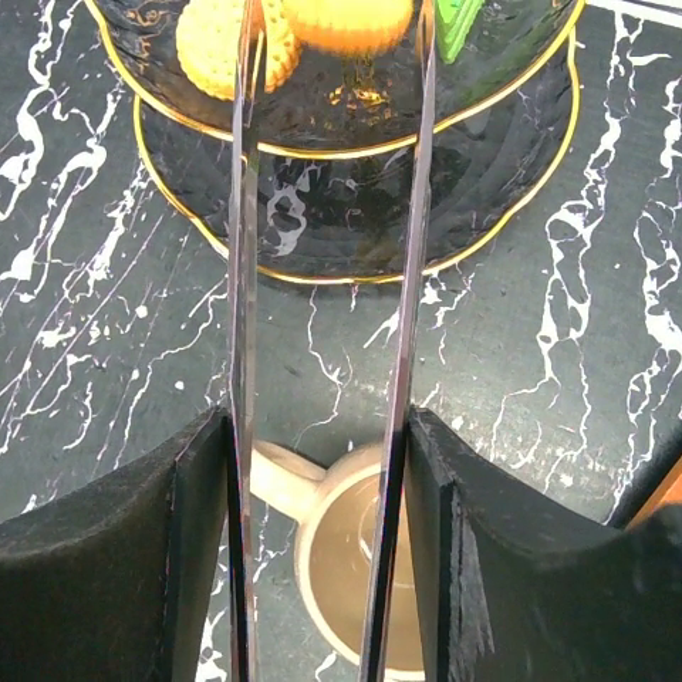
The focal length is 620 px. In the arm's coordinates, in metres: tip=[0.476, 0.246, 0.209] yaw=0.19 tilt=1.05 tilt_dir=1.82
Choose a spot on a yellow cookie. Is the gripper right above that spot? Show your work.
Yellow cookie: pixel (198, 34)
Where the gripper would land: (366, 440)
Offset right in the picture ≈ -0.053 m
Offset up in the picture ≈ 0.148 m
Picture right, in the arm's axes = (cos(yaw), sin(yaw)) = (cos(0.19), sin(0.19)) = (0.982, 0.189)
Picture up, in the arm's axes = (-sin(yaw), cos(yaw)) = (-0.189, 0.982)
Move = offset right × picture right + offset up × picture up = -0.053 × (0.982, 0.189) + 0.148 × (-0.189, 0.982) = (-0.080, 0.135) m
Goal = tip + move = (0.476, 0.246) + (-0.080, 0.135) = (0.396, 0.381) m
Length of the move = √((-0.080)² + 0.135²) = 0.157 m
Lined up (within 0.02 m)? 0.157 ≥ 0.02, so no
